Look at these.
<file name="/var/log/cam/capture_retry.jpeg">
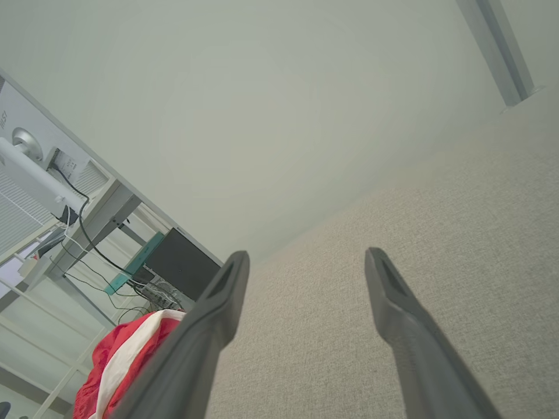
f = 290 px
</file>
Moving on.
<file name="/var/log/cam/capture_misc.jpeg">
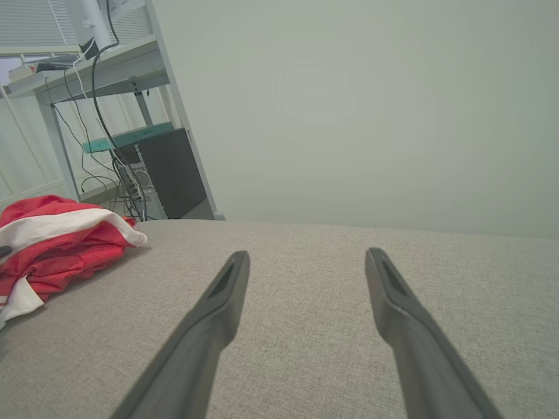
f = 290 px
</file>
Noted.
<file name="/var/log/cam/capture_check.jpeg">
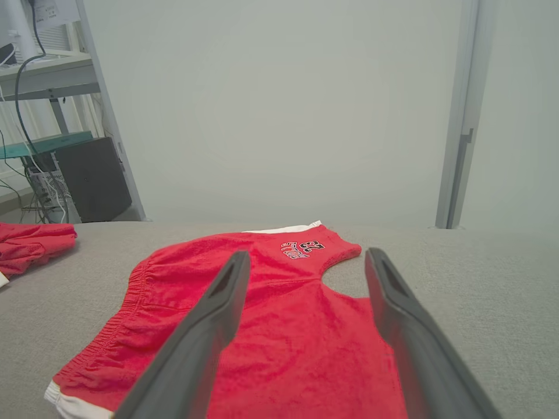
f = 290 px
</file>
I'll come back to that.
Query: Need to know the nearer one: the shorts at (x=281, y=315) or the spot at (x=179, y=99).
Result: the shorts at (x=281, y=315)
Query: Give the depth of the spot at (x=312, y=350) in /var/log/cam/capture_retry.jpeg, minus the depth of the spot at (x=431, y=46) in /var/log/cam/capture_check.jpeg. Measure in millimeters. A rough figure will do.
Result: -353 millimetres
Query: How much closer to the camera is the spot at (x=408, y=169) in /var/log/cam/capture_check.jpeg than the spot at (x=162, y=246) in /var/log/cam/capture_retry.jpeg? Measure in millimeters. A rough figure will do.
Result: 1053 millimetres
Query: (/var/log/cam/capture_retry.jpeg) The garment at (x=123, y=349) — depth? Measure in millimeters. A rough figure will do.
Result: about 472 millimetres
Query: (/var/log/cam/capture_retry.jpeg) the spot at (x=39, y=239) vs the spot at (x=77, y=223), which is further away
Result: the spot at (x=39, y=239)
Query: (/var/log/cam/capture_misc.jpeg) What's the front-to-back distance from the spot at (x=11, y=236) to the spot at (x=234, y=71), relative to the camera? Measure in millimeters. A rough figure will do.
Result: about 373 millimetres
